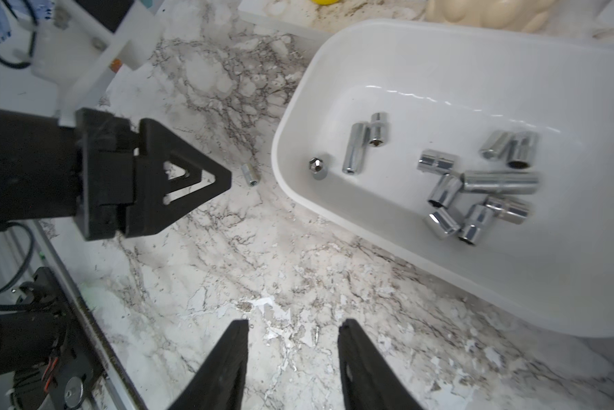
1. what depth is the long chromed steel socket at column 480, row 182 at
[A] 0.08 meters
[B] 0.19 meters
[C] 0.12 meters
B
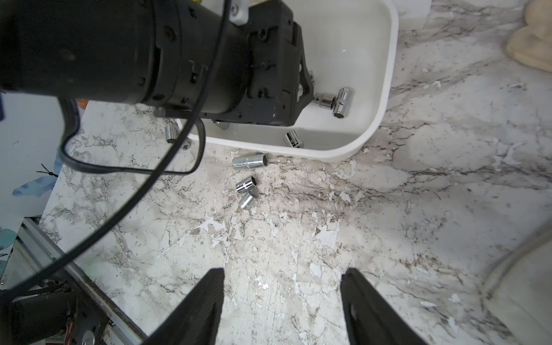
2. what depth is the long chromed steel socket at column 257, row 161 at
[A] 0.25 meters
[B] 0.14 meters
A
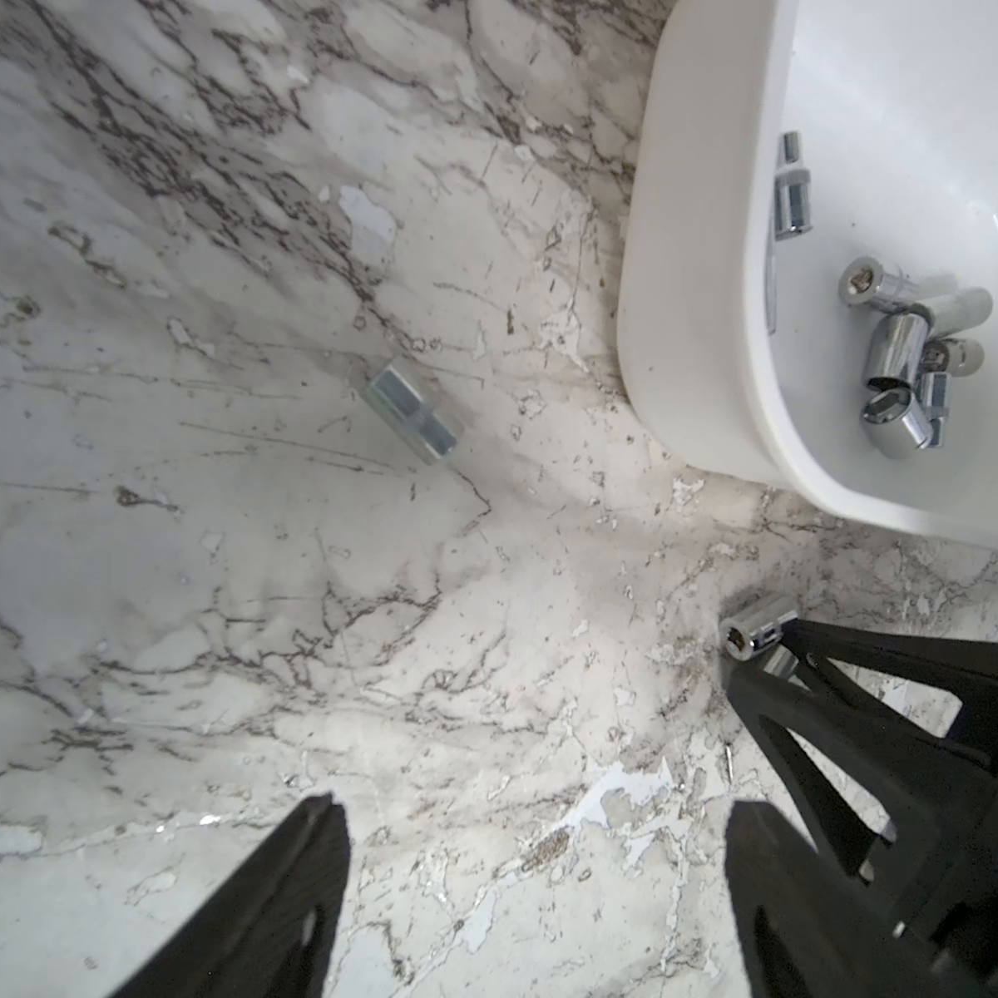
3. what depth is the matt silver socket at column 751, row 632 at
[A] 0.20 meters
[B] 0.07 meters
[C] 0.12 meters
[D] 0.34 meters
A
